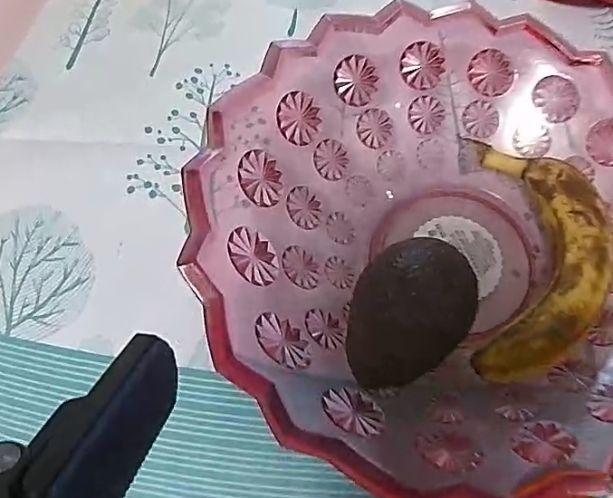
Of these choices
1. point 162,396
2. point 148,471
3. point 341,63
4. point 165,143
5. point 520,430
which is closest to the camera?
point 162,396

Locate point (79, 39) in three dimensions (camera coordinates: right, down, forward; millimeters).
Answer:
(-181, -154, 384)

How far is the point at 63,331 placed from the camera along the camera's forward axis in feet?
0.939

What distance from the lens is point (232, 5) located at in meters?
0.399

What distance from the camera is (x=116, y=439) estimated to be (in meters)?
0.090

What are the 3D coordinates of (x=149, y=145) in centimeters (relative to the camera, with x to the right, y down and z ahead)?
(-10.1, -6.3, 34.0)

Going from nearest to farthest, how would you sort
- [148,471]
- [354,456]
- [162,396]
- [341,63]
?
1. [162,396]
2. [354,456]
3. [148,471]
4. [341,63]

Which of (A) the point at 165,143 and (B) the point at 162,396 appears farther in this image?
(A) the point at 165,143

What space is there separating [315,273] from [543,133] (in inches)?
6.48

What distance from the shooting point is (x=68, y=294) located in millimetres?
296

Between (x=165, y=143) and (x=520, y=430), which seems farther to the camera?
(x=165, y=143)

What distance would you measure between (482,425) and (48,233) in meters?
0.261

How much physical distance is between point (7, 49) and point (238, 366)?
1.115 ft

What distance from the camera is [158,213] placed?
1.046 feet

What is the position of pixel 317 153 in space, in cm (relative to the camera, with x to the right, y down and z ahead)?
(0.6, -5.2, 30.2)

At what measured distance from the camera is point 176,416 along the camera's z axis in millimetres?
268

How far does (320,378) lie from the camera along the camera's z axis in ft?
0.778

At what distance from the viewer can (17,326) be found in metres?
0.286

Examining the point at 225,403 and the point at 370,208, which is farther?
the point at 370,208

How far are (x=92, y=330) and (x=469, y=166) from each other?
0.238 metres

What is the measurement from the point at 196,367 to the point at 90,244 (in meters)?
0.097

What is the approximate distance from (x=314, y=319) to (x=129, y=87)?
0.215 m

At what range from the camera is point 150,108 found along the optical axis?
1.160 ft
